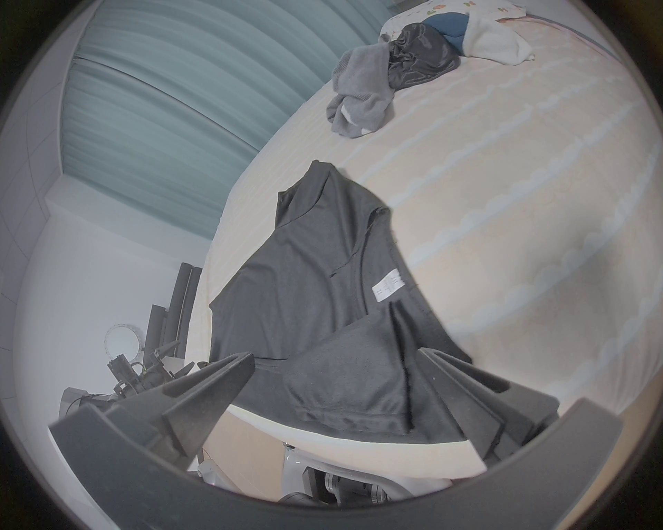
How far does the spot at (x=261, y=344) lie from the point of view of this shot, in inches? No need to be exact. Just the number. 11
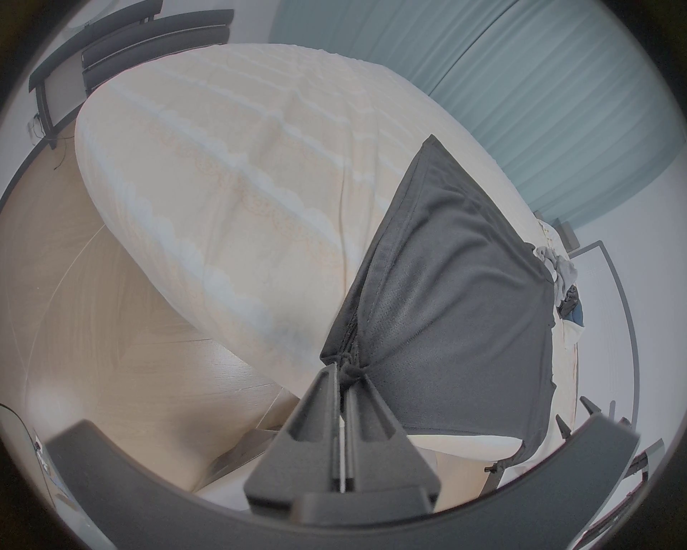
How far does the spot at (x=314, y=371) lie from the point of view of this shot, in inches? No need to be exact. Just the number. 4
